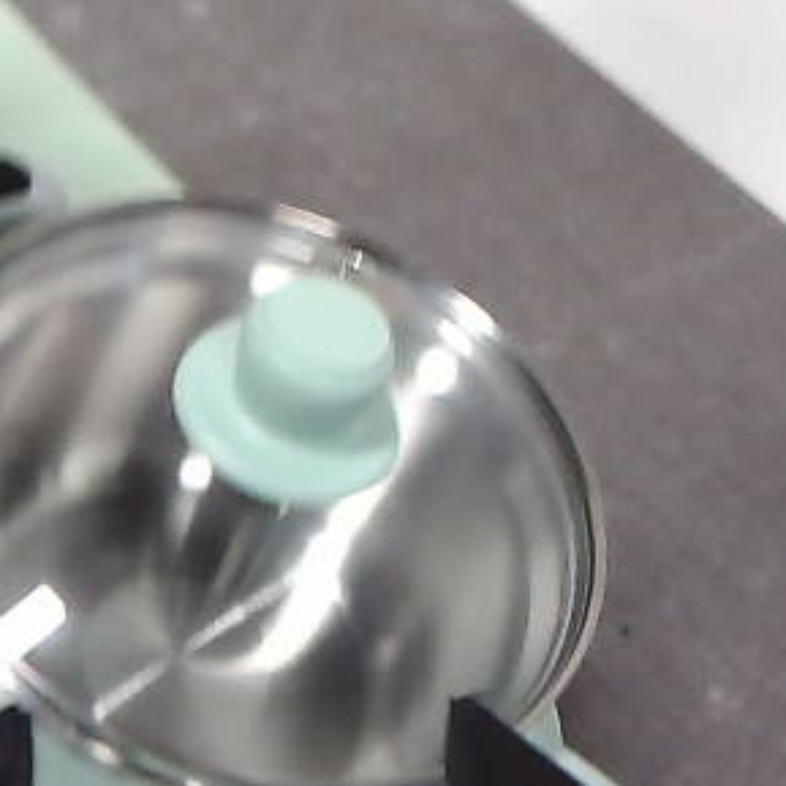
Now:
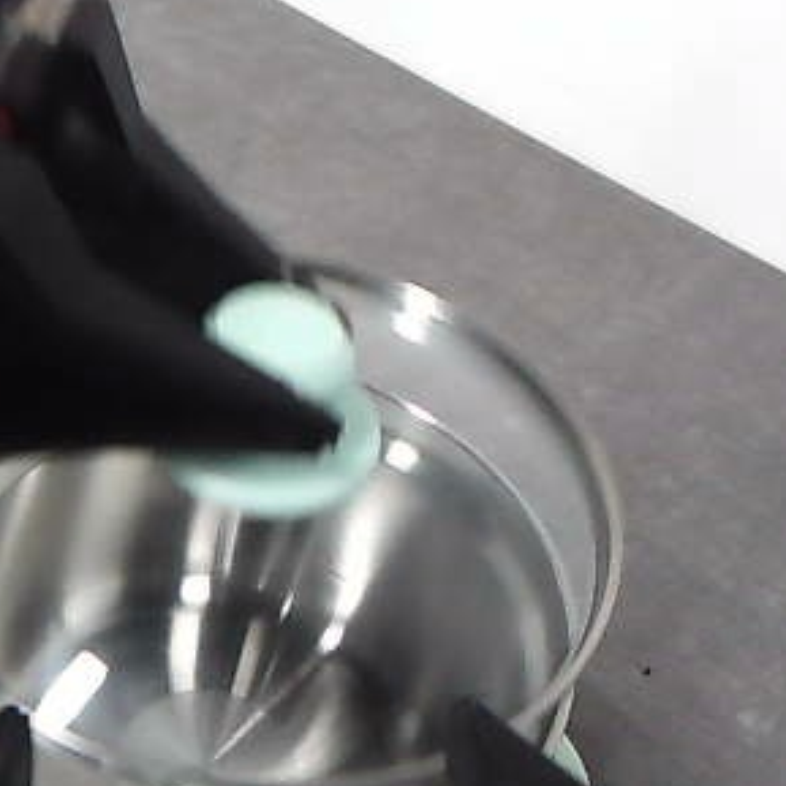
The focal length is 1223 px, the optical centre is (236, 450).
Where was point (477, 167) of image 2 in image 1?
[537, 89]
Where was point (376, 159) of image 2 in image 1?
[437, 61]
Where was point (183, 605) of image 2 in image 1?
[179, 485]
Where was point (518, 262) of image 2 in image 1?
[563, 195]
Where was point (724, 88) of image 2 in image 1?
out of view
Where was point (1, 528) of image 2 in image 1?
[18, 372]
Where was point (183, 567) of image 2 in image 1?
[194, 446]
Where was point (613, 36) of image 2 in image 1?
out of view
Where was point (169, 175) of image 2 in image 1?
moved
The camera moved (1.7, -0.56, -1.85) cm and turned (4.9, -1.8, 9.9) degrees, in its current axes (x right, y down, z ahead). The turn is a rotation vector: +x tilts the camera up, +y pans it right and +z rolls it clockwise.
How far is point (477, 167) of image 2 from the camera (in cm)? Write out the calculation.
In image 1: (537, 89)
Lens distortion: small
Without the rotation = (537, 89) rotated by (-4.9, 1.8, -9.9) degrees = (514, 149)
Parallax in x = 514 - 477 = 37 px
Pixels from centre = 514 - 236 = 278 px
Depth = (focal length * move right - pixels from centre * move ahead) / parallax = (1223 * 1.7 - 278 * (-1.85)) / 37 = (2079.1 - (-514.3)) / 37 = 2593.4 / 37 = 70.1 cm
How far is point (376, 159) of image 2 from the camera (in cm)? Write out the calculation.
In image 1: (437, 61)
Lens distortion: small
Without the rotation = (437, 61) rotated by (-4.9, 1.8, -9.9) degrees = (411, 140)
Parallax in x = 411 - 376 = 35 px
Pixels from centre = 411 - 236 = 175 px
Depth = (focal length * move right - pixels from centre * move ahead) / parallax = (1223 * 1.7 - 175 * (-1.85)) / 35 = (2079.1 - (-323.75)) / 35 = 2402.85 / 35 = 68.7 cm
